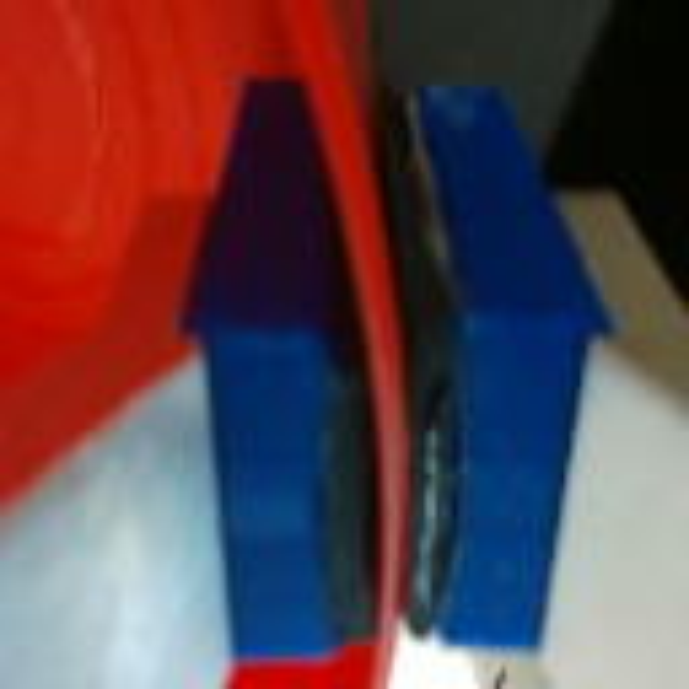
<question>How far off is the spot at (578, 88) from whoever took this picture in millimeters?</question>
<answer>321 mm</answer>
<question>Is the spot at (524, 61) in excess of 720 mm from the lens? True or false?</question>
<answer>false</answer>
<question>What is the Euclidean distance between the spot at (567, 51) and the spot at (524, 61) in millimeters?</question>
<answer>20 mm</answer>
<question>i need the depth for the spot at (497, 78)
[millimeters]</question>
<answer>318 mm</answer>
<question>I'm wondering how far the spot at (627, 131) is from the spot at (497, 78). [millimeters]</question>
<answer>68 mm</answer>
